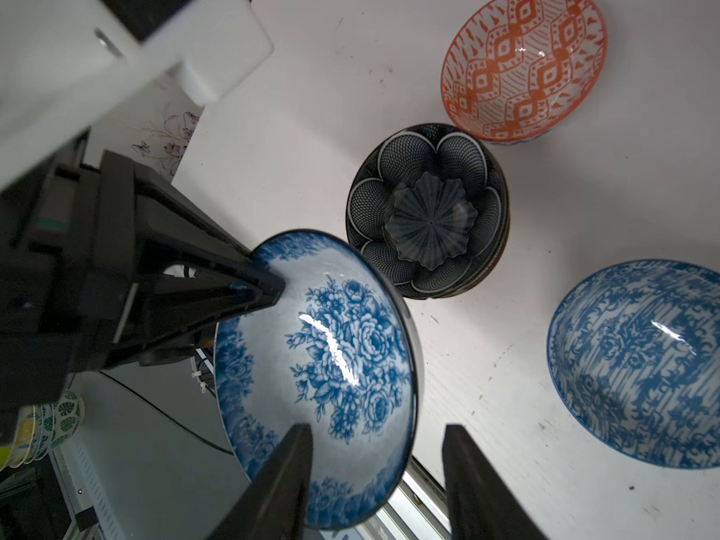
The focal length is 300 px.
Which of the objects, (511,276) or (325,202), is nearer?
(511,276)

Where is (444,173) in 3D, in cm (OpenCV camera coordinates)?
(6.7, -7.1, 23.6)

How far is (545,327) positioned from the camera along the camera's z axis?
0.26 meters

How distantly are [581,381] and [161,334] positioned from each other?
0.27 metres

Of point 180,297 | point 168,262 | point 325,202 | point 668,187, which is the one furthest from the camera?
point 325,202

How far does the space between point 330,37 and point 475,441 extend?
0.47 m

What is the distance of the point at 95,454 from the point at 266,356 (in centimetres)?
65.0

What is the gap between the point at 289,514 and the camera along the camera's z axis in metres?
0.08

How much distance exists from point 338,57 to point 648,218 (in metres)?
0.36

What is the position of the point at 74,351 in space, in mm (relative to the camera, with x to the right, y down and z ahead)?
(-77, 20, 85)

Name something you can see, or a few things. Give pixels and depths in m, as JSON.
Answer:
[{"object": "orange bowl", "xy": [522, 70], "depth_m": 0.269}, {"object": "dark petal bowl", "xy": [428, 210], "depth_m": 0.249}, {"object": "blue rose bowl", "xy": [333, 356], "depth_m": 0.179}, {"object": "table", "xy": [637, 196], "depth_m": 0.233}, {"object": "blue patterned bowl", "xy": [671, 365], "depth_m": 0.208}]

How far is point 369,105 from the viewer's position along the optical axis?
0.36m

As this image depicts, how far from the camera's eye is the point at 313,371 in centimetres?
18.1

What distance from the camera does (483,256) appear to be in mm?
188

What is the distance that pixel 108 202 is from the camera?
96mm

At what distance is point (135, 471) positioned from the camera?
517 millimetres

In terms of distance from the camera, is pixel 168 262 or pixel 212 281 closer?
pixel 168 262

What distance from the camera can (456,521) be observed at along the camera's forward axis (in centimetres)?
8.1
